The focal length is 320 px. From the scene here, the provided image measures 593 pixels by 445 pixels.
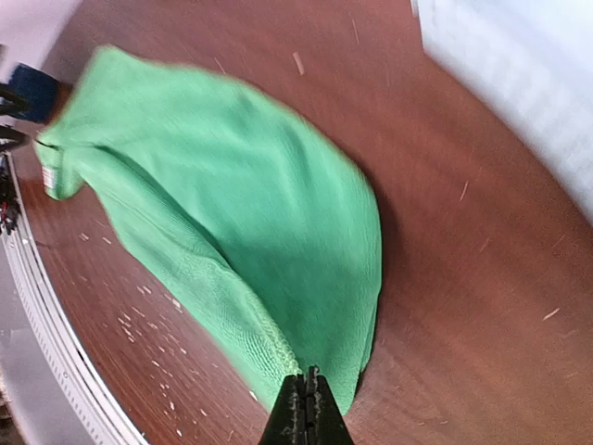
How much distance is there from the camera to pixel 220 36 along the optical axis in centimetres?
27.8

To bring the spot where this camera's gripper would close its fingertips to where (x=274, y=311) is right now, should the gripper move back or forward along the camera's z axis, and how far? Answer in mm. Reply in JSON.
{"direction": "forward", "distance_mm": 131}

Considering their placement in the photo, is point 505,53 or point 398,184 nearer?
point 505,53

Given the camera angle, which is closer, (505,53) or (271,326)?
(505,53)

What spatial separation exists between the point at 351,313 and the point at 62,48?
67.6 cm

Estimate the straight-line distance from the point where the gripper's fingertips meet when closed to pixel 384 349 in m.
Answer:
0.13

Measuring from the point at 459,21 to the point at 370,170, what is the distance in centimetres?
11.9

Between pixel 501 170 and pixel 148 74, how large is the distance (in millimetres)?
363

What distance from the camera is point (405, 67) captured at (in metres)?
0.21

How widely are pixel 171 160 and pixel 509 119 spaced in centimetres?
28.3

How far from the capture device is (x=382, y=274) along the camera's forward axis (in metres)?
0.21

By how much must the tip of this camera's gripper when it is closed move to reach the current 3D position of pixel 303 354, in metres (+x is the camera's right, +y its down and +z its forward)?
(0.000, 0.039, 0.115)

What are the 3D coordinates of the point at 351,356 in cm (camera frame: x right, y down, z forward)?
(3.5, 9.4, 20.3)

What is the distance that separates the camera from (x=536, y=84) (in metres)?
0.12

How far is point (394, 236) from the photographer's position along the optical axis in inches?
8.26

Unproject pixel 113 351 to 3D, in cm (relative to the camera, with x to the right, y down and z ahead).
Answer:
(-21.6, 15.1, 29.5)

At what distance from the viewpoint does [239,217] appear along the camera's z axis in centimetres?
24.7

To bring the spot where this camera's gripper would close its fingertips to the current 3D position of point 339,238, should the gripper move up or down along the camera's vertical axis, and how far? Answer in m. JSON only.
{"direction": "up", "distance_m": 0.042}

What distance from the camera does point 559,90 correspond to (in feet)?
0.34

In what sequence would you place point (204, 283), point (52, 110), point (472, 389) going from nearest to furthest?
point (472, 389) < point (204, 283) < point (52, 110)

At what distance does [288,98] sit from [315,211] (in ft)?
0.32

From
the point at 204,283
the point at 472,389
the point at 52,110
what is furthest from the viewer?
the point at 52,110

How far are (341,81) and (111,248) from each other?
289mm

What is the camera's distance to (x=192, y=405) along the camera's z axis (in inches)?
10.00

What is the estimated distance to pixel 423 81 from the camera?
0.687ft

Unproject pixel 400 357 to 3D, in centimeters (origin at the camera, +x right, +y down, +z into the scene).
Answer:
(7.0, 9.6, 20.0)

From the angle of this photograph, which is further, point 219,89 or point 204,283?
point 219,89
